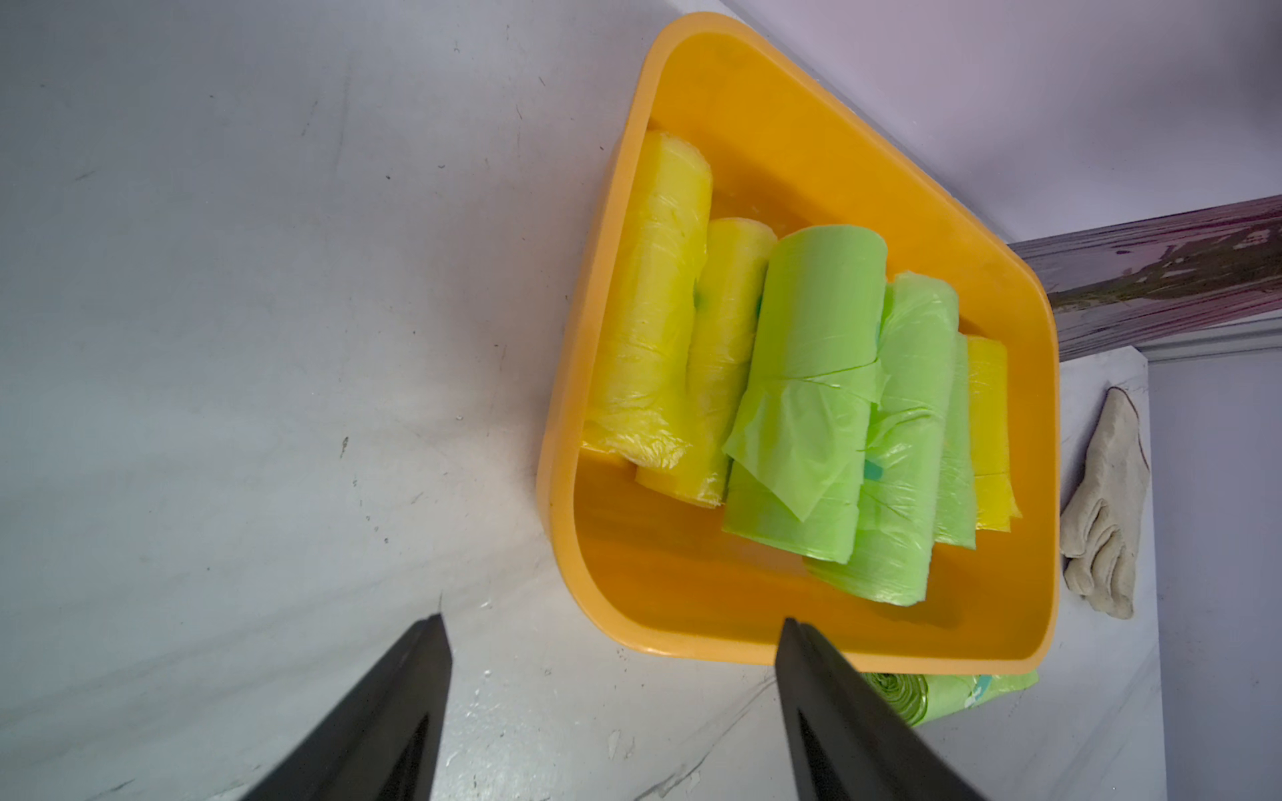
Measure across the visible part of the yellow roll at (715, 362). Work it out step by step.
Actual size ≈ 13.0 cm
Opposite edges: (676, 497), (757, 221)
Size in the image = √((757 − 676)² + (497 − 221)²) = 288 px
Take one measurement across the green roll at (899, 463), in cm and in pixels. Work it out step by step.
Actual size ≈ 13.7 cm
Opposite edges: (860, 596), (951, 288)
Size in the image = √((951 − 860)² + (596 − 288)²) = 321 px
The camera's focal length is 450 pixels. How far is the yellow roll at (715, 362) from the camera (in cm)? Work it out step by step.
Distance = focal length × actual size ÷ size in the image = 450 × 13.0 ÷ 288 = 20.3 cm
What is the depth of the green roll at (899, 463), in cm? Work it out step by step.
Distance = focal length × actual size ÷ size in the image = 450 × 13.7 ÷ 321 = 19.2 cm
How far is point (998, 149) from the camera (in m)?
0.41
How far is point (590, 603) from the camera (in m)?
0.14
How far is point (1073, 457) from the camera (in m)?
0.48
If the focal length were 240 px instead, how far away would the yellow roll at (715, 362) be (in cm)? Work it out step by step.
Distance = focal length × actual size ÷ size in the image = 240 × 13.0 ÷ 288 = 10.8 cm
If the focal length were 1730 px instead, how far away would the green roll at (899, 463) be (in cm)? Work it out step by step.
Distance = focal length × actual size ÷ size in the image = 1730 × 13.7 ÷ 321 = 73.8 cm
